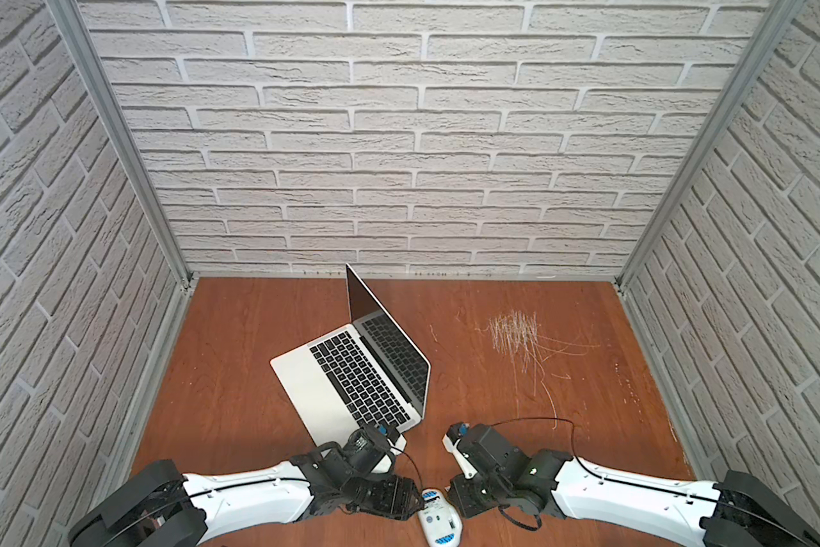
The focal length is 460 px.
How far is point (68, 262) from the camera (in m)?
0.808
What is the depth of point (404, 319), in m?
1.147
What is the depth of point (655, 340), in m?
1.152
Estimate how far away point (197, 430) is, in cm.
95.5
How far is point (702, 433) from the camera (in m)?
0.980
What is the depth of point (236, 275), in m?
1.253
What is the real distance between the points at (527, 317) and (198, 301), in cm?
83.8
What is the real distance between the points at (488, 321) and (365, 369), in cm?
33.2
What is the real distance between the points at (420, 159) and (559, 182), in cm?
32.6
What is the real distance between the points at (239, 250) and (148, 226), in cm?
21.8
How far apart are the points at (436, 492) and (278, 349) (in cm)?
48.3
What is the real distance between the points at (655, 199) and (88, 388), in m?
1.276
